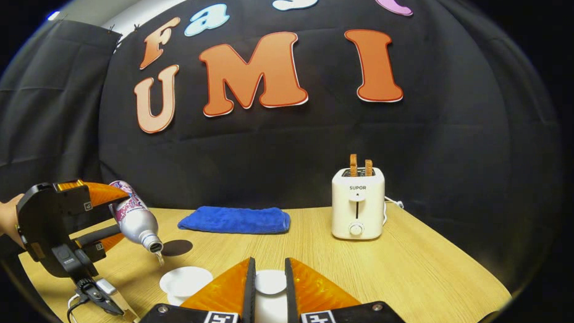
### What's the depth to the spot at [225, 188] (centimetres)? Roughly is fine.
About 66 cm

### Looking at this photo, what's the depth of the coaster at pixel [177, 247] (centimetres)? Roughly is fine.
About 39 cm

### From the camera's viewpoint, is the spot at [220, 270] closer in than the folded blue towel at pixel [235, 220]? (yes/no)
Yes

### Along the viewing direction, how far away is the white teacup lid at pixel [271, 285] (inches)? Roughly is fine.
About 4 in

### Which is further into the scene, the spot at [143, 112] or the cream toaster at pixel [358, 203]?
The spot at [143, 112]

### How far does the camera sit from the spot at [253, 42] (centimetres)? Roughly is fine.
About 58 cm

